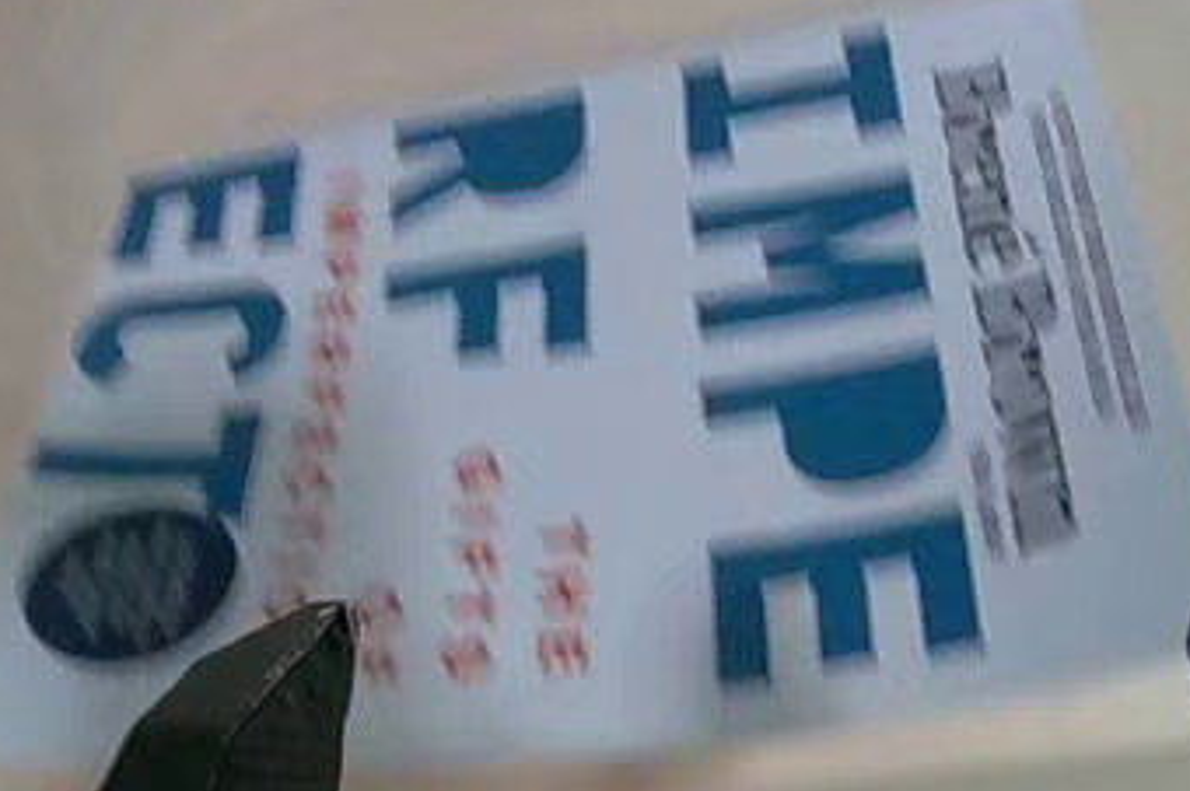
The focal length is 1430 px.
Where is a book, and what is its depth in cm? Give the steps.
Pixel: (705, 393)
Opposite edges: (470, 102), (591, 760)
Apparent span = √((591 - 470)² + (760 - 102)²) = 669 px
Physical span ≈ 13.2 cm
Distance from the camera = focal length · physical span / apparent span = 1430 · 13.2 / 669 = 28.2 cm
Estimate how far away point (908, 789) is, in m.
0.241
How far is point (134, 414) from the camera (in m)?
0.274
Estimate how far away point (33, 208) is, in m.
0.292
